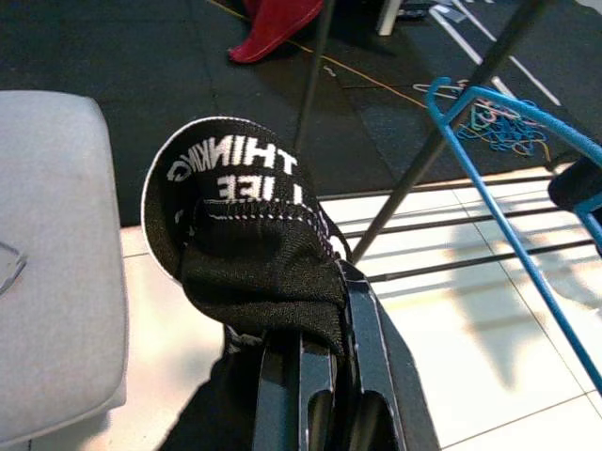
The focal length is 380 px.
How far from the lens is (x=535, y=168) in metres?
1.316

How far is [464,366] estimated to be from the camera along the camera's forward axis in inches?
33.65

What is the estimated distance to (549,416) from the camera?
32.67 inches

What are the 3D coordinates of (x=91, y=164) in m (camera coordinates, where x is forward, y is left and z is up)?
(0.576, 0.320, 0.090)

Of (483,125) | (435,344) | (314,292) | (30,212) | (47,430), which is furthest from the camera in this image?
(483,125)

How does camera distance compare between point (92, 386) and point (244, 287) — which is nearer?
point (244, 287)

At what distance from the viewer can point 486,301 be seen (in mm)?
973

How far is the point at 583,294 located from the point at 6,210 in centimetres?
130.8

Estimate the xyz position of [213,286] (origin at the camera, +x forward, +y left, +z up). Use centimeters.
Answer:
(8.4, 2.0, -1.4)

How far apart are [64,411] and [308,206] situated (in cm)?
44.9

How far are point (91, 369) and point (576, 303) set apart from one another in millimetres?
1147

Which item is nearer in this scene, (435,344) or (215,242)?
(215,242)

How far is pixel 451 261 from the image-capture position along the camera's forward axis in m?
1.025

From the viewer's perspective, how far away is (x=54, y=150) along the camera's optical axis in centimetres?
57.4

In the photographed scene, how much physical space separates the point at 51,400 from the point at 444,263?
0.892 metres

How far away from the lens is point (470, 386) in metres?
0.832

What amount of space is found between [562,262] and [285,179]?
1280 mm

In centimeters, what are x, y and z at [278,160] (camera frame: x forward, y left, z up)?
(8.5, 0.5, 1.4)

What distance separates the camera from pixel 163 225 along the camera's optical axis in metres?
0.095

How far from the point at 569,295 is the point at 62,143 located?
4.043 ft

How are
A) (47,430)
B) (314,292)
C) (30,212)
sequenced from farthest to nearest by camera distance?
(30,212) > (47,430) > (314,292)

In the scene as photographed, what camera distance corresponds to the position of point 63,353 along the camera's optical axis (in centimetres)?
41.5

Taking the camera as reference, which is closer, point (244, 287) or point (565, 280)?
point (244, 287)
